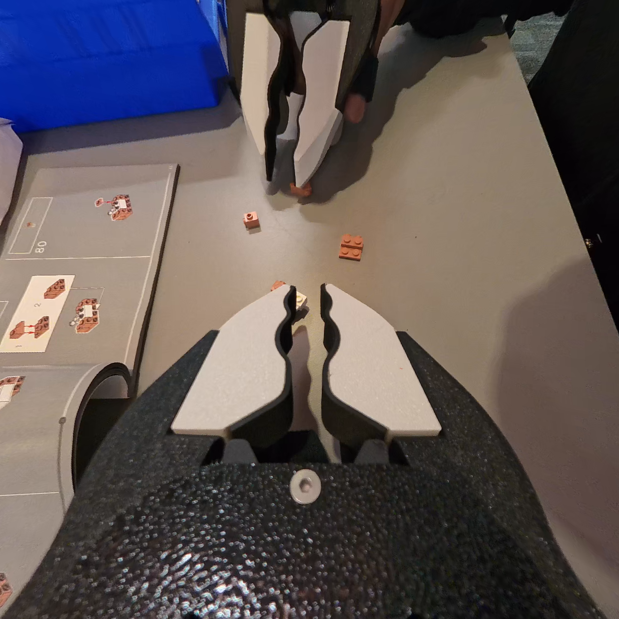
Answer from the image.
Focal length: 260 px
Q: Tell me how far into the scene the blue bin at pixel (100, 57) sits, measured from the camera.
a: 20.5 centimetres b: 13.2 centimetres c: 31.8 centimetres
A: a
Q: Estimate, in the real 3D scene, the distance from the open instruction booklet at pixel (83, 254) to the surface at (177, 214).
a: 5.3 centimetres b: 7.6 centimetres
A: b
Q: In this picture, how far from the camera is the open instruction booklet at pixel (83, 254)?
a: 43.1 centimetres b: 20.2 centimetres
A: b
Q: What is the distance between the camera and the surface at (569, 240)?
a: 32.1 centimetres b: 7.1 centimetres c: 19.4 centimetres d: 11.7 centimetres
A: c
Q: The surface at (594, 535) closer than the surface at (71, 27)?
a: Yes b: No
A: a
